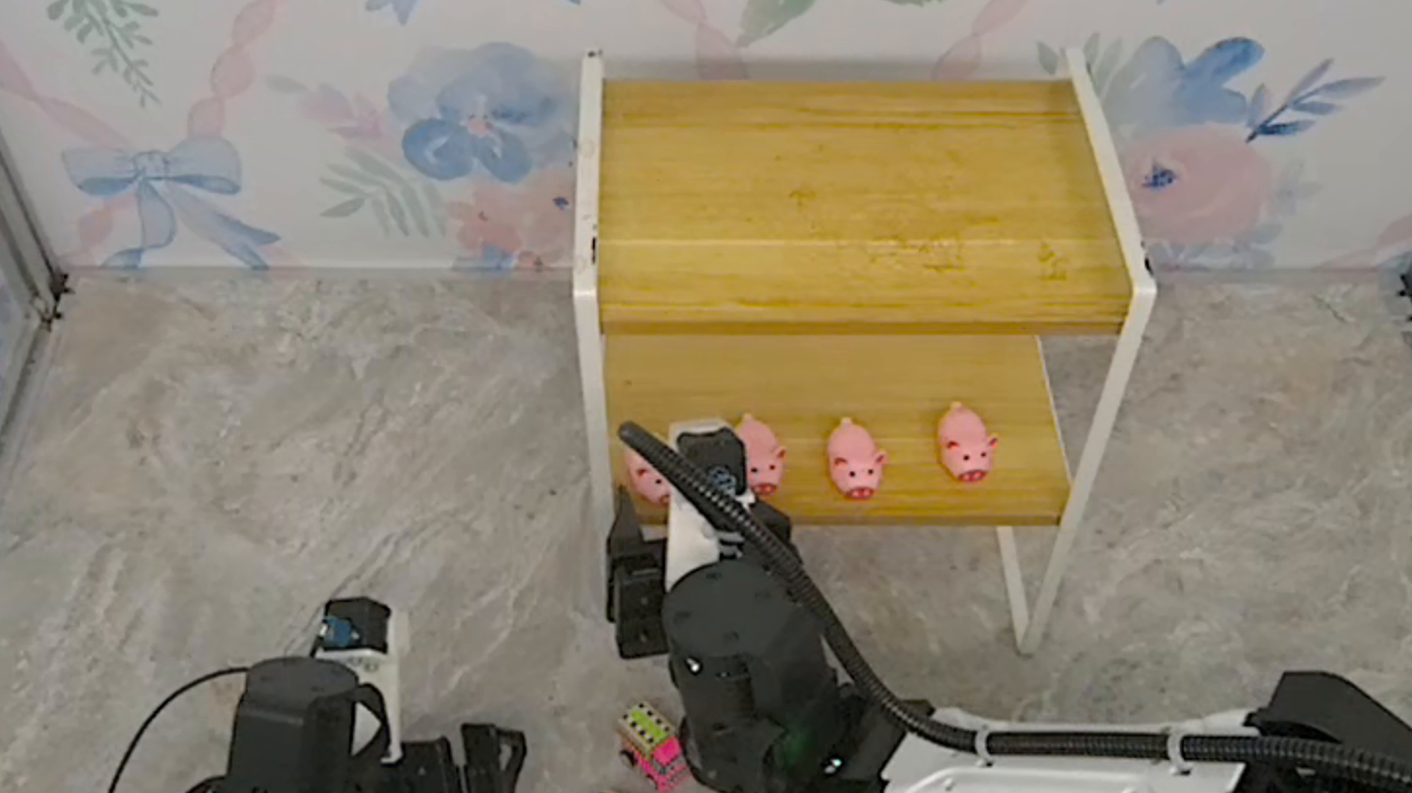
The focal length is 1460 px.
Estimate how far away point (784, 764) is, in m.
0.69
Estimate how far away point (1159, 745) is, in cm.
54.1
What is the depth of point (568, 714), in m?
0.98
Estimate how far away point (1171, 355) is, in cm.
117.9
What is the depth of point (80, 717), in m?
0.97
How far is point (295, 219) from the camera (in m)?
1.22
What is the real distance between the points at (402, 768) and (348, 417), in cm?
38.8
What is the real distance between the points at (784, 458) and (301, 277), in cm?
54.2
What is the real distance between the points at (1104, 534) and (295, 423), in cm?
61.9
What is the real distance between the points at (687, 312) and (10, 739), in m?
0.56
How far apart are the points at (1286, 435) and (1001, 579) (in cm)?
27.3
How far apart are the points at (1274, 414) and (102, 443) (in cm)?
91.3
